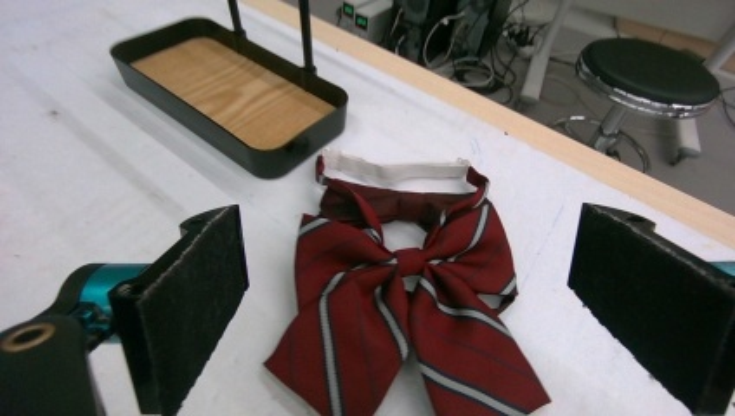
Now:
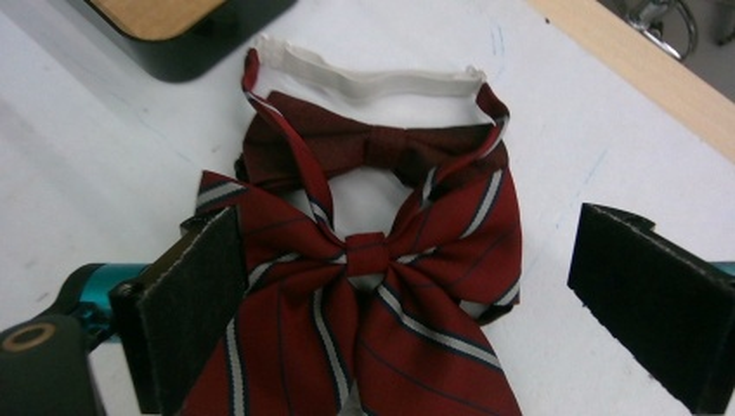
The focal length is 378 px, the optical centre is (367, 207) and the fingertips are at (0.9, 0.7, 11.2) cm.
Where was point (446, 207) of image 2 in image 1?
[455, 227]
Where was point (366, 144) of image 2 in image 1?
[399, 201]
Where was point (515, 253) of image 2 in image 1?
[508, 259]
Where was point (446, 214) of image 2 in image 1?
[456, 231]
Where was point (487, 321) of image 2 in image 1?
[499, 312]
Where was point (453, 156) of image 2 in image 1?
[455, 203]
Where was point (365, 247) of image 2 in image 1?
[408, 253]
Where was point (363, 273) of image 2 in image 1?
[408, 272]
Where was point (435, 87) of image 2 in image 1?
[439, 171]
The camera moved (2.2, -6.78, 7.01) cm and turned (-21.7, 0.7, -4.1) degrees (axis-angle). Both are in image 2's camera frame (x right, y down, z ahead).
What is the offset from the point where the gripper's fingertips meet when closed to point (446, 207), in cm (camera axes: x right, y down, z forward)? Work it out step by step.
In image 1: (455, 227)
Lens distortion: small
Without the rotation = (455, 227) rotated by (21.7, -0.7, 4.1) degrees = (458, 86)
Parallax in y = 86 - 207 = -121 px
Pixels from centre = 86 - 207 = -121 px
Depth = (focal length * move down - pixels from centre * move ahead) / parallax = (378 * (-6.78) - (-121) * 7.01) / (-121) = (-2562.84 - (-848.21)) / (-121) = -1714.63 / (-121) = 14.2 cm
Right of the camera = (x - centre x) * depth / focal length = (446 - 367) * 14.2 / 378 = 3.0 cm
Down from the camera = (y - centre y) * depth / focal length = (207 - 207) * 14.2 / 378 = 0.0 cm
Offset = (right, down, depth) - fingertips = (3.0, 0.0, 14.2) - (0.9, 0.7, 11.2) = (2.1, -0.7, 3.0) cm
Would closing now pinch that exact spot? no
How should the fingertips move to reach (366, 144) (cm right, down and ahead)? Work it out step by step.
In image 1: (399, 201)
Lens distortion: small
Without the rotation = (399, 201) rotated by (21.7, -0.7, 4.1) degrees = (403, 52)
Parallax in y = 52 - 144 = -92 px
Pixels from centre = 52 - 207 = -155 px
Depth = (focal length * move down - pixels from centre * move ahead) / parallax = (378 * (-6.78) - (-155) * 7.01) / (-92) = (-2562.84 - (-1086.55)) / (-92) = -1476.29 / (-92) = 16.0 cm
Right of the camera = (x - centre x) * depth / focal length = (366 - 367) * 16.0 / 378 = 0.0 cm
Down from the camera = (y - centre y) * depth / focal length = (144 - 207) * 16.0 / 378 = -2.7 cm
Offset = (right, down, depth) - fingertips = (0.0, -2.7, 16.0) - (0.9, 0.7, 11.2) = (-0.9, -3.4, 4.8) cm
Would closing now pinch that exact spot? no
